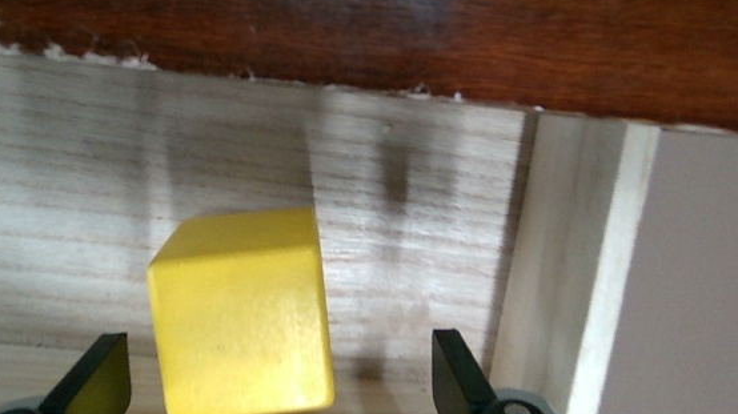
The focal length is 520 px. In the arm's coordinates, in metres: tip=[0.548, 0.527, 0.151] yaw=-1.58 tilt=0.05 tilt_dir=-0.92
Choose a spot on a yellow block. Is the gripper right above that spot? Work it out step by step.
Yellow block: at (241, 317)
Where the gripper would land: (281, 340)
Gap right in the picture ≈ -0.011 m
Gap up in the picture ≈ 0.015 m
Picture right, in the arm's axes = (cos(yaw), sin(yaw)) = (cos(-1.58), sin(-1.58)) = (-0.009, -1.000)
Picture up, in the arm's axes = (-sin(yaw), cos(yaw)) = (1.000, -0.009)
Move = gap right × picture right + gap up × picture up = -0.011 × (-0.009, -1.000) + 0.015 × (1.000, -0.009) = (0.015, 0.011) m
New position = tip + move = (0.548, 0.527) + (0.015, 0.011) = (0.563, 0.538) m
Length of the move = √(0.015² + 0.011²) = 0.019 m
Lined up (within 0.02 m)? 0.019 < 0.02, so yes
